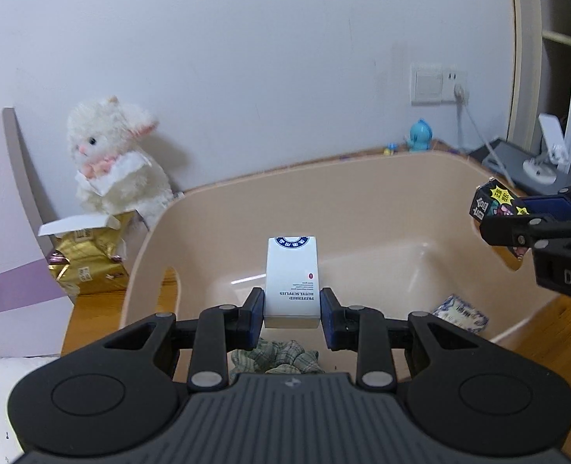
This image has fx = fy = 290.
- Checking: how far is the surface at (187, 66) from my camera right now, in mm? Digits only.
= 413
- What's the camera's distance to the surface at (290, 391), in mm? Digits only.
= 57
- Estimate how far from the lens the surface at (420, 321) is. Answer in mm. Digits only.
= 90
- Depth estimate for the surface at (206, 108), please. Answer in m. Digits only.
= 0.465
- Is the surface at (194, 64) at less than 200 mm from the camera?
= nope
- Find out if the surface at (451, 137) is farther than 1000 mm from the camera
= nope
